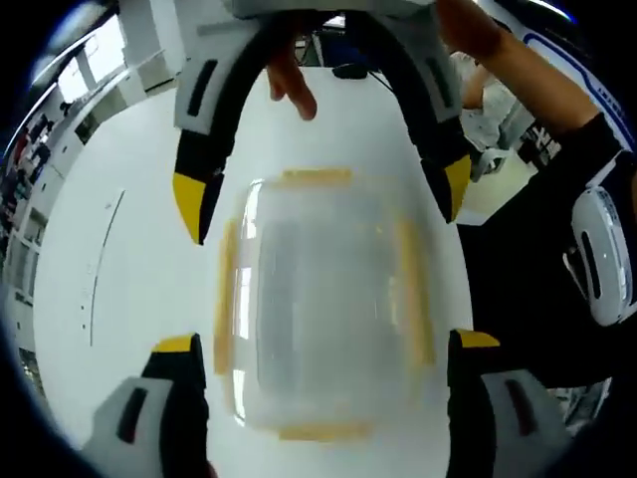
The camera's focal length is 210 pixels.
Estimate depth: the spot at pixel (x=337, y=75). Use inches. 16.5
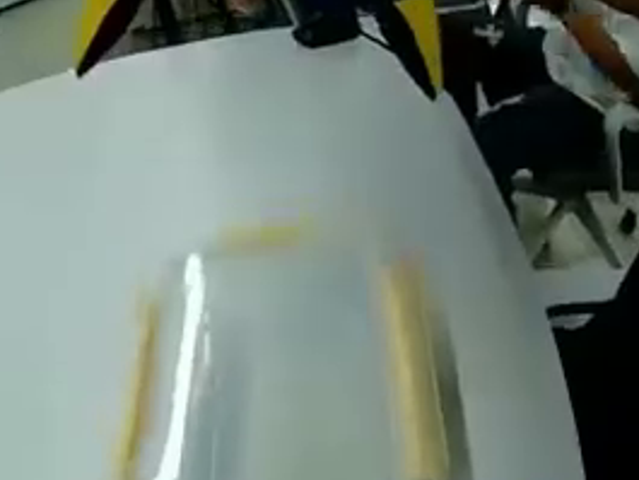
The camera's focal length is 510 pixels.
Estimate depth: the spot at pixel (x=401, y=97). Use inches. 22.0
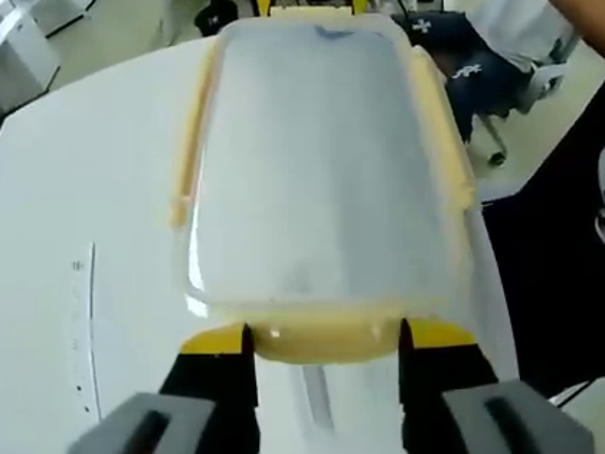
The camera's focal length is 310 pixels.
Estimate depth: the spot at pixel (x=543, y=123). Use inches. 49.5
